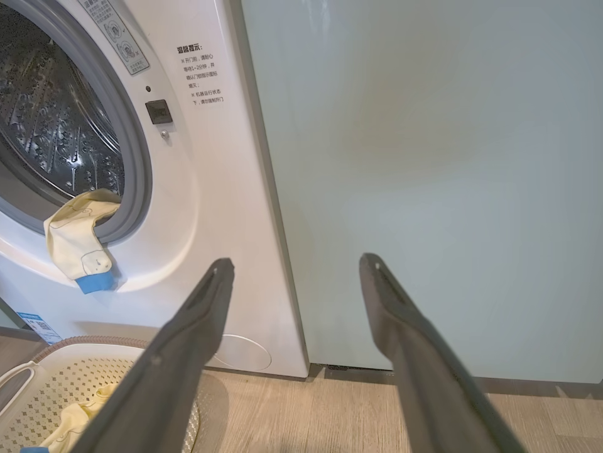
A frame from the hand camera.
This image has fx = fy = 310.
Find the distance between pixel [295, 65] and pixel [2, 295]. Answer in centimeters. About 70.7 cm.
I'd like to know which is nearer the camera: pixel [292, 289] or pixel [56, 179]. Pixel [292, 289].
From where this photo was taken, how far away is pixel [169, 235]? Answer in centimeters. About 39.9 cm.
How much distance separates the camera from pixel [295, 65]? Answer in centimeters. About 23.7 cm.
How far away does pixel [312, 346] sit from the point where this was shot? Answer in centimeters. About 46.1 cm.
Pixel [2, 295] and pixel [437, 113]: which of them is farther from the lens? Pixel [2, 295].
